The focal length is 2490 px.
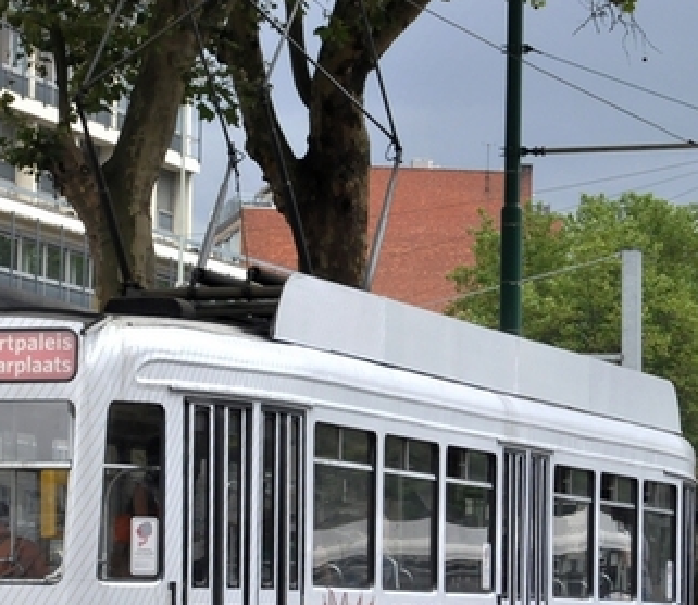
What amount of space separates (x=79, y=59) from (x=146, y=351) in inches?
379

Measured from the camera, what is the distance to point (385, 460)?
1541cm

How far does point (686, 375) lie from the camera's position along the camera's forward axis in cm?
6717

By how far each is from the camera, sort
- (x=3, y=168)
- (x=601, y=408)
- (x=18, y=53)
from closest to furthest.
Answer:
(x=601, y=408)
(x=18, y=53)
(x=3, y=168)

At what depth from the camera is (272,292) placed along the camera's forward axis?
49.8 feet

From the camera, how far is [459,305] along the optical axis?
7153cm

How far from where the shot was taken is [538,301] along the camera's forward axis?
6640 cm

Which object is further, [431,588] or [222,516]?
[431,588]

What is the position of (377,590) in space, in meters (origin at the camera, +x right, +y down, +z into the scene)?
(0.17, 1.76, 15.22)

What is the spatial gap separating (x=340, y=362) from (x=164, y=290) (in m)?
1.25

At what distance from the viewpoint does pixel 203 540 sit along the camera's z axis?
43.6 ft

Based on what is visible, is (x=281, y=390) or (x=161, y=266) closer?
(x=281, y=390)

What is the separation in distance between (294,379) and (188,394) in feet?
3.36

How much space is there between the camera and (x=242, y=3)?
23.4 m

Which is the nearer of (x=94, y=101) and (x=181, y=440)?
(x=181, y=440)

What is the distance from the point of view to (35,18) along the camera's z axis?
852 inches

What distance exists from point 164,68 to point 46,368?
7.57m

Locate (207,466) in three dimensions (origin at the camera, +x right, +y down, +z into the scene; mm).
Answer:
(-761, 884, 13395)

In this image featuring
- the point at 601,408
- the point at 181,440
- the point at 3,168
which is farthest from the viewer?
the point at 3,168

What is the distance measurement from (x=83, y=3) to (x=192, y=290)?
8527 millimetres

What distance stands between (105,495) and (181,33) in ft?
25.6

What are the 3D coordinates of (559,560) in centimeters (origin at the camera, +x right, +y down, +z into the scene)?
(155, 189, 1824)

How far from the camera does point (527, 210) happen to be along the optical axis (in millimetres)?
69846
